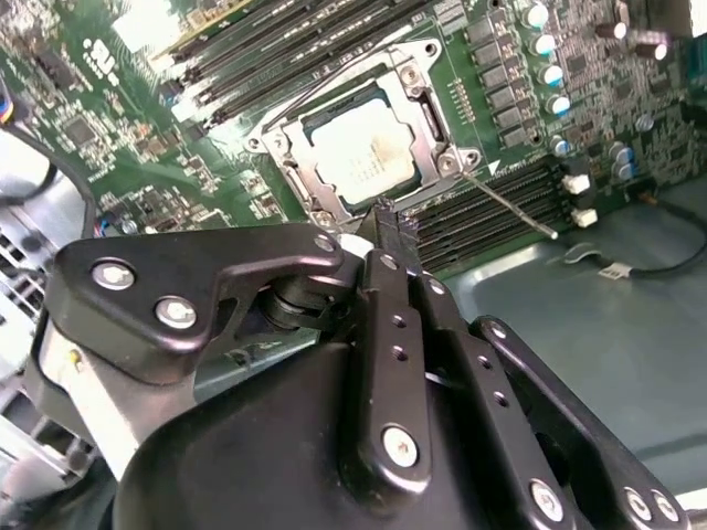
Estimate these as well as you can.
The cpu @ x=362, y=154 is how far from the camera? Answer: 0.212 meters
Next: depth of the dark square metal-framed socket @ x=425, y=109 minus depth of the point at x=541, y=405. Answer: 0.107 meters
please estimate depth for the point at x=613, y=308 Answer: 0.192 meters
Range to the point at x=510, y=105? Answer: 0.205 meters
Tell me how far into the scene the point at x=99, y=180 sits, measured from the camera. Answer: 0.228 meters
